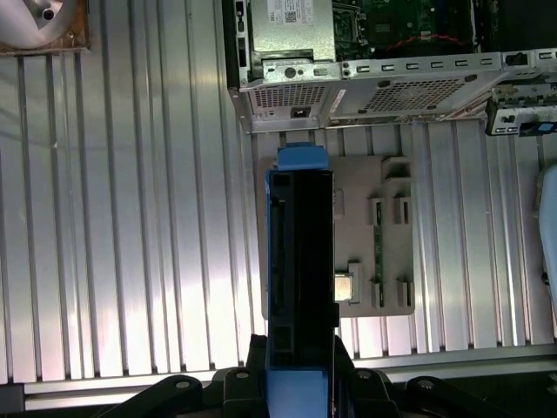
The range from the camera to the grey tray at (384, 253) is 466 mm.
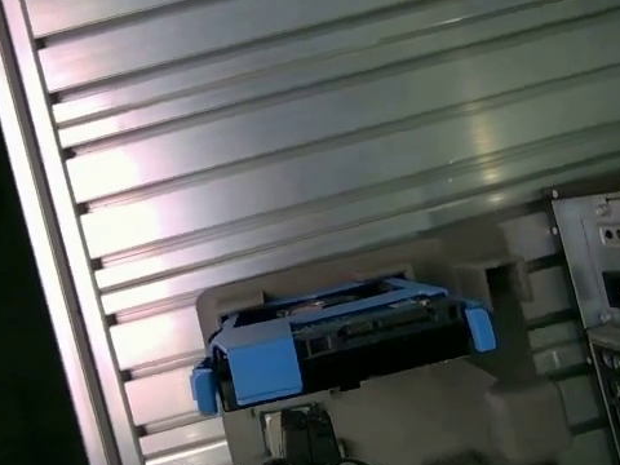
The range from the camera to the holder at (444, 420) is 356 mm.
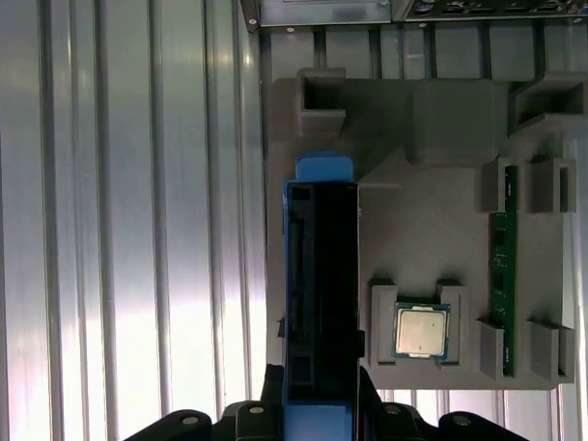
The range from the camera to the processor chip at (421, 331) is 252 mm.
